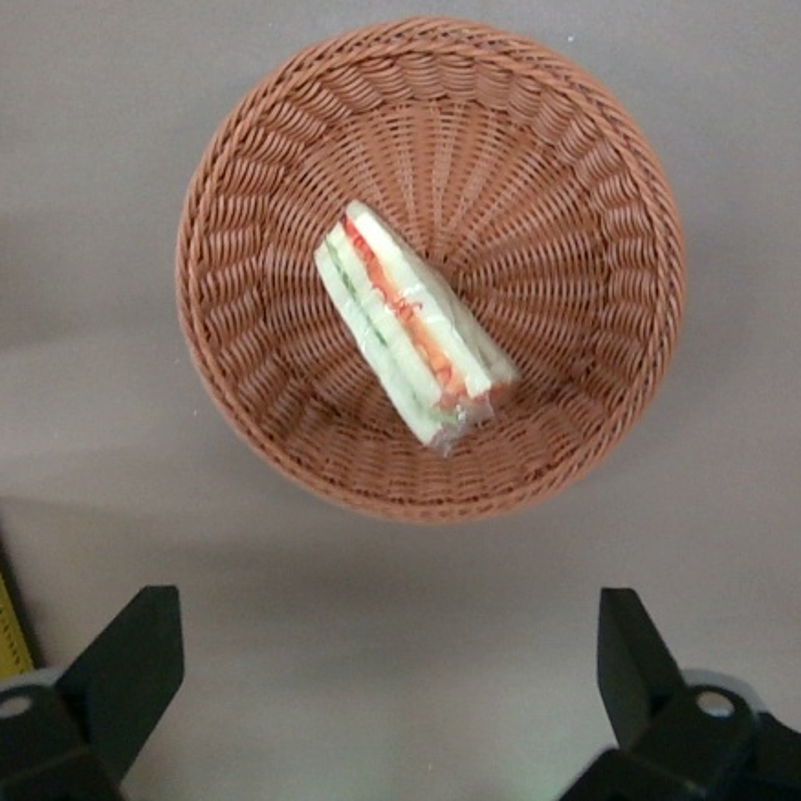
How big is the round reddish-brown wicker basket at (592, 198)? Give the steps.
Actual size ≈ 28.6 cm
Opposite edges: (252, 92), (609, 448)
Size in the image = √((609 − 252)² + (448 − 92)²) = 504 px
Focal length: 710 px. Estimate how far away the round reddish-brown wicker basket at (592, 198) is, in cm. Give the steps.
Distance from the camera = focal length × actual size / size in the image = 710 × 28.6 / 504 = 40.3 cm
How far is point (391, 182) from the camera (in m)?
0.425
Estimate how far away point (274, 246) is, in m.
0.443
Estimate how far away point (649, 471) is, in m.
0.501
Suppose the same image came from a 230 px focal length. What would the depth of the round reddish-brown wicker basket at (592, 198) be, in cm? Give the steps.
Distance from the camera = focal length × actual size / size in the image = 230 × 28.6 / 504 = 13.1 cm
